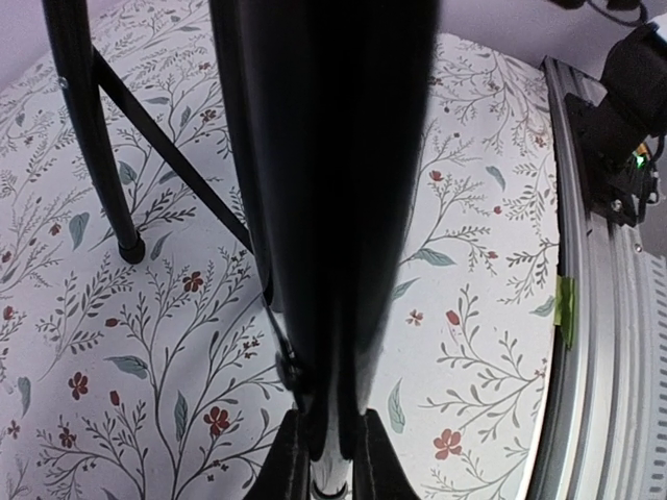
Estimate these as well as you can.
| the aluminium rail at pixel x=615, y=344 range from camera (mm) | 207 |
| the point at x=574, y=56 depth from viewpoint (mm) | 410 |
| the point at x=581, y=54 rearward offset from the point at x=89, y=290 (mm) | 194 |
